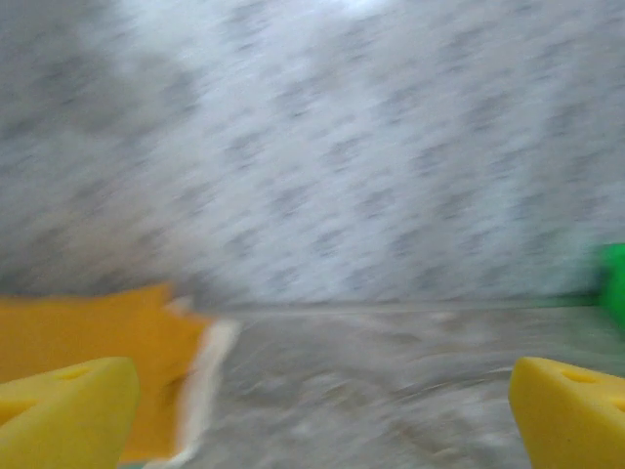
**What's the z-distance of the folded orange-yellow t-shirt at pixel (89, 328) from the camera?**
41.5 centimetres

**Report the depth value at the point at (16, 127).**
38.7 centimetres

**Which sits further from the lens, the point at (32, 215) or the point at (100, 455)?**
The point at (32, 215)

